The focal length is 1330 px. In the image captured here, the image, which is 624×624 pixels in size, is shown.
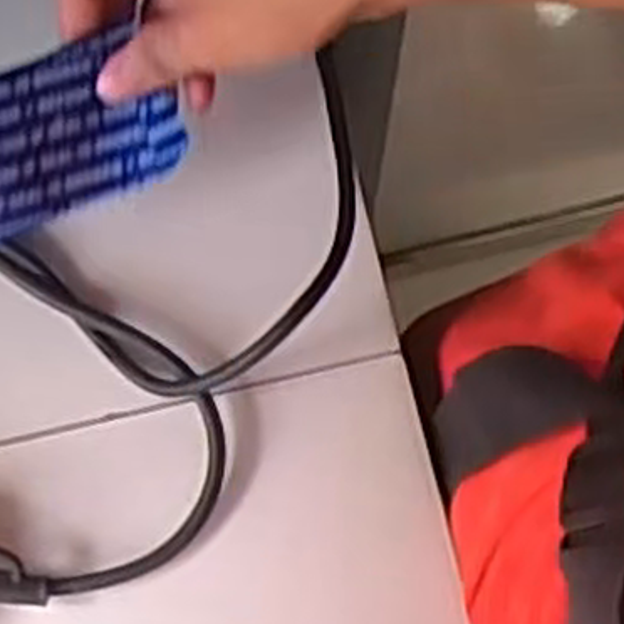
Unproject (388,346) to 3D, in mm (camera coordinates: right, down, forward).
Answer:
(29, 13, 515)

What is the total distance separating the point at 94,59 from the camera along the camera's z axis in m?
0.482

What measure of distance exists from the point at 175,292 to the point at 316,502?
0.101m

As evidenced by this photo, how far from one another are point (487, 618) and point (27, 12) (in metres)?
0.317

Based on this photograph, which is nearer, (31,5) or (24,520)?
(24,520)

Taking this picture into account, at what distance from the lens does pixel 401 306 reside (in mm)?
1441

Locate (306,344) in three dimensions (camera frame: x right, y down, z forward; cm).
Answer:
(-0.2, 1.3, 51.3)

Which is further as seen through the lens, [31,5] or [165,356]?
[31,5]

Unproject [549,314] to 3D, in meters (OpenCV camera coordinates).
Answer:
(0.081, 0.001, 0.458)

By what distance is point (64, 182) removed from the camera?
0.483 metres

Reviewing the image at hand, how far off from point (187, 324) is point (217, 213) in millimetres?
51

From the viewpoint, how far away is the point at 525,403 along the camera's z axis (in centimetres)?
40.4

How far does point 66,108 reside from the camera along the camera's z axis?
0.479 m

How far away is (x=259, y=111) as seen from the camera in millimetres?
531

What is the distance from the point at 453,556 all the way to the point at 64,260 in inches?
7.46

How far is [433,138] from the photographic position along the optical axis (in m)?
1.561

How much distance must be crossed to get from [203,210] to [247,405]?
0.088 m

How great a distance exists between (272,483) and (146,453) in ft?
0.161

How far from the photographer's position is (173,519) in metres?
0.494

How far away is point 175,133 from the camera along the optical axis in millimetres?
490
